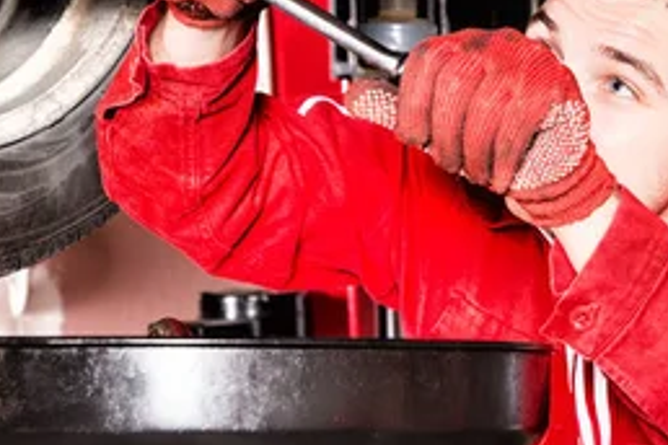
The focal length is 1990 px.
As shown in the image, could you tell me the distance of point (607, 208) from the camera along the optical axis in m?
1.29

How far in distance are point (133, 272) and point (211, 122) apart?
1.66 m

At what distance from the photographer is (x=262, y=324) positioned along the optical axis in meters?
2.90

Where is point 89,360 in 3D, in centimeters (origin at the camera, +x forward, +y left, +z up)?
(114, 14, -8)

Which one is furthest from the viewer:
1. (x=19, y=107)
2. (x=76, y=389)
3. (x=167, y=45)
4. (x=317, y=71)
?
(x=317, y=71)

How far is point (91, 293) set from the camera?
3.18m

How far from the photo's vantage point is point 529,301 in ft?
5.56

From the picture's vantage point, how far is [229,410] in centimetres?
114

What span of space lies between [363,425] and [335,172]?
57 centimetres

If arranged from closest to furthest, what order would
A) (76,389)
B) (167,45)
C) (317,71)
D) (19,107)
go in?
1. (76,389)
2. (167,45)
3. (19,107)
4. (317,71)

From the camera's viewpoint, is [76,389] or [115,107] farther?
[115,107]

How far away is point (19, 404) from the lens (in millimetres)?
1153

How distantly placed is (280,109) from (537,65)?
45cm

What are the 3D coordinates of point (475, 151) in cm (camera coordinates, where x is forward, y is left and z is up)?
(129, -9, 5)

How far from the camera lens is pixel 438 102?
4.26ft

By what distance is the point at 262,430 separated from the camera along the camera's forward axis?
1143mm

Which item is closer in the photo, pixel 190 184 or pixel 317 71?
pixel 190 184

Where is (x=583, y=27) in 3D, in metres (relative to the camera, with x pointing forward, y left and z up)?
(1.57, -0.20, 0.15)

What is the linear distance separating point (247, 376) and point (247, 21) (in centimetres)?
48

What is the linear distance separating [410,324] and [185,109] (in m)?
0.31

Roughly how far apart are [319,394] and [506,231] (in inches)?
23.6

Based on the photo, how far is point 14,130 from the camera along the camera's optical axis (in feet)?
6.28
